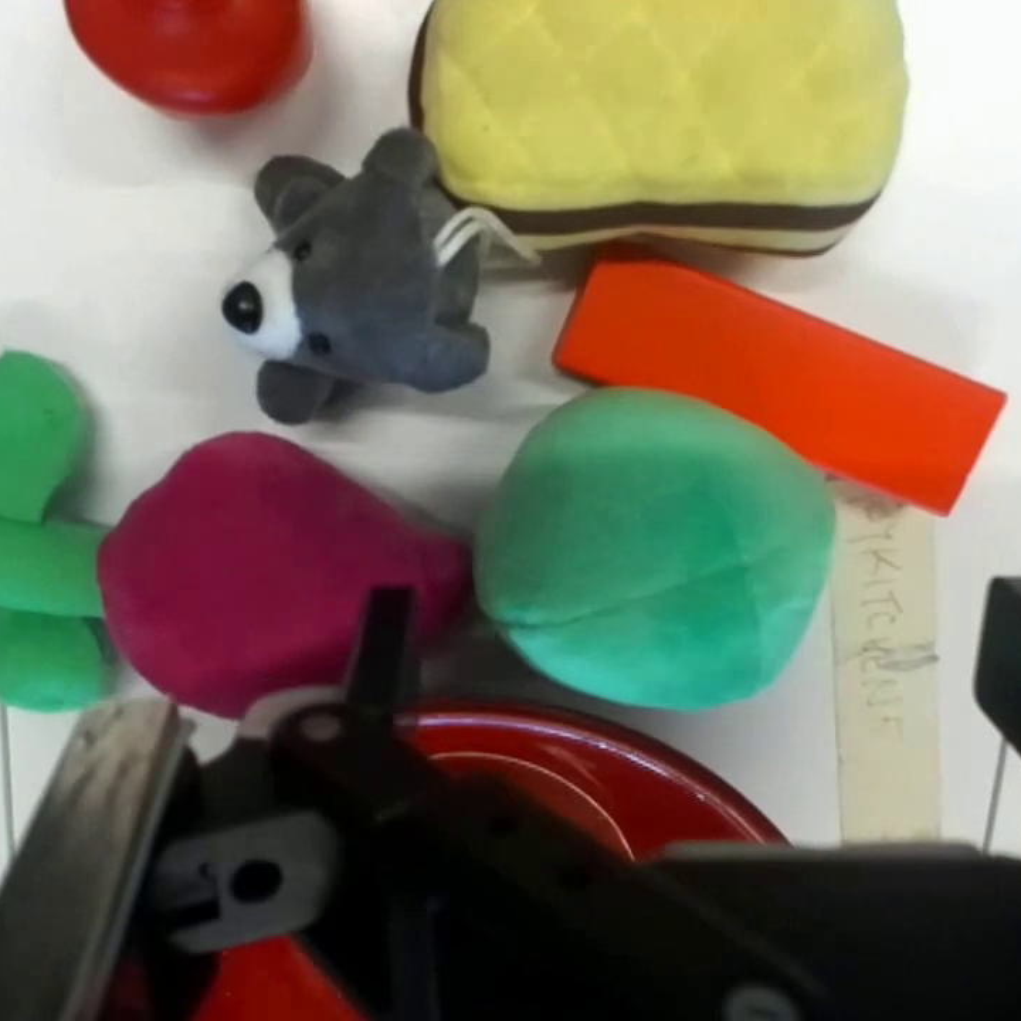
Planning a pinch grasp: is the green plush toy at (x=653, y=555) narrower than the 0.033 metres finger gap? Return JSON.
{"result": false}
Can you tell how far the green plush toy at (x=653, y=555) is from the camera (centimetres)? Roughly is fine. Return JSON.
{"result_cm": 17}
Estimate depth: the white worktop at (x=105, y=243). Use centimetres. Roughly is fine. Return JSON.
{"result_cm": 22}
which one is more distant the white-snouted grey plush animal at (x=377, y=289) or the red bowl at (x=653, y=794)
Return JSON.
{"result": "red bowl"}
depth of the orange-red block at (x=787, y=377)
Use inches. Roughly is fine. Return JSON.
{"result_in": 9}
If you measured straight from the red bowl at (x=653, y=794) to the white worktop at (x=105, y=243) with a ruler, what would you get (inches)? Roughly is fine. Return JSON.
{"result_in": 7}
